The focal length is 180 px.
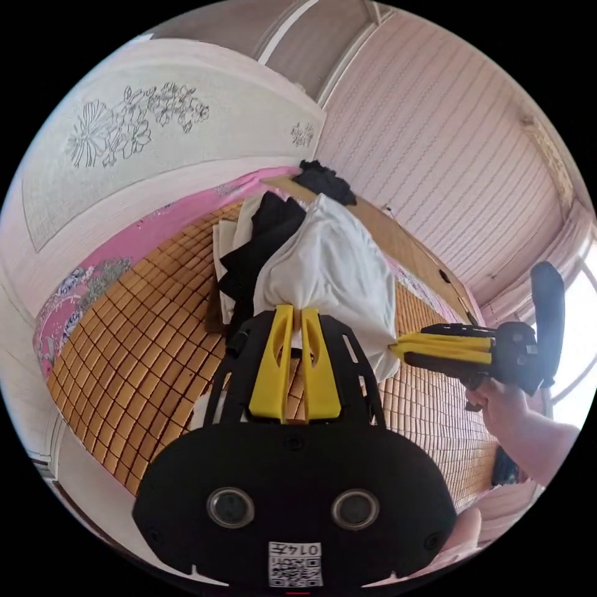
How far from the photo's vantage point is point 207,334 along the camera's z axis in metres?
0.24

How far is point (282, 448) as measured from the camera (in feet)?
0.14

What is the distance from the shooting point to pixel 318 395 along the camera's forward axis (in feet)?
0.22

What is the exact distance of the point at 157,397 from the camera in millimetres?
162

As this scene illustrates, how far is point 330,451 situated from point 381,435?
0.02 m

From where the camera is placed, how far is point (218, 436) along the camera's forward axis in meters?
0.04

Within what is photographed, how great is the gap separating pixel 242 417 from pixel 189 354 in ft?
0.70

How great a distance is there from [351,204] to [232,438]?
110.7 cm

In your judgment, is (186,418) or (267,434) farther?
(186,418)

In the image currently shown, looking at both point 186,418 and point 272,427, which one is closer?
point 272,427

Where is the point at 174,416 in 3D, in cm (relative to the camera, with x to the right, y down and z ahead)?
(-16.3, 14.3, 16.1)

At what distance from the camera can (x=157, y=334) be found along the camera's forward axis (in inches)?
8.16

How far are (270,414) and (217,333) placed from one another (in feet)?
0.74

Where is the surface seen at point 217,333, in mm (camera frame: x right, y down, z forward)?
(-131, 44, 251)

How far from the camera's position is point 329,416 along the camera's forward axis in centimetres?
5.9

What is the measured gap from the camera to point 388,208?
118.5 cm

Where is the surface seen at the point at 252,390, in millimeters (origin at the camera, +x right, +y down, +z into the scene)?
(-20, 36, 66)

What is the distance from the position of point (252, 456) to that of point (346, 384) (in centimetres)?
4.7

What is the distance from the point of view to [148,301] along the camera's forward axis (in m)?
0.22

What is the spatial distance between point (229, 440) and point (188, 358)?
21.9 cm
